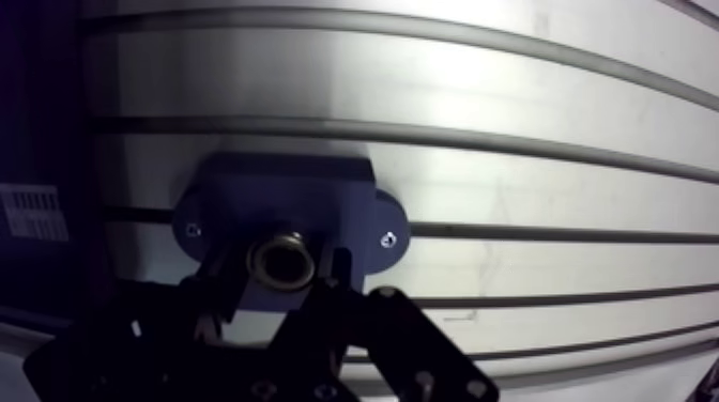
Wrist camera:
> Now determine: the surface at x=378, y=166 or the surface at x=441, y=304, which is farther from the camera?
surface at x=441, y=304
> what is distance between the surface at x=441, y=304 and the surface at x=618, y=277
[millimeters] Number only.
130
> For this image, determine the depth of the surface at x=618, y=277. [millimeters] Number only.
238
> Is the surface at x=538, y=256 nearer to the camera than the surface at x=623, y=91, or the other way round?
surface at x=623, y=91
